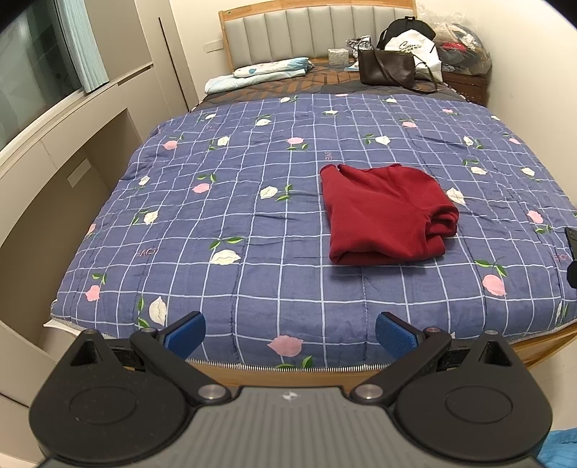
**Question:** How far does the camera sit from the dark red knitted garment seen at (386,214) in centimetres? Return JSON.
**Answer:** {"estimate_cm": 47.0}

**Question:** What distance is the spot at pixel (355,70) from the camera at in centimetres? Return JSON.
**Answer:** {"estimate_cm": 135.3}

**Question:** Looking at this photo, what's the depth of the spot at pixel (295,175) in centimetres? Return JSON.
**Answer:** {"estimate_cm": 64.4}

